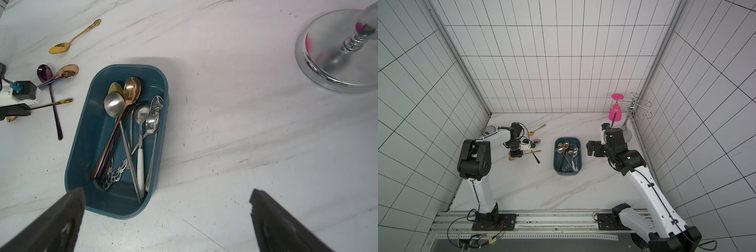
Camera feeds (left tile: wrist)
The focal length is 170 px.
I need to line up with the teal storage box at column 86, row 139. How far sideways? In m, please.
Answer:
Left by 0.16 metres
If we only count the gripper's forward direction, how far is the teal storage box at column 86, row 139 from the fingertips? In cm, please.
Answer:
21 centimetres
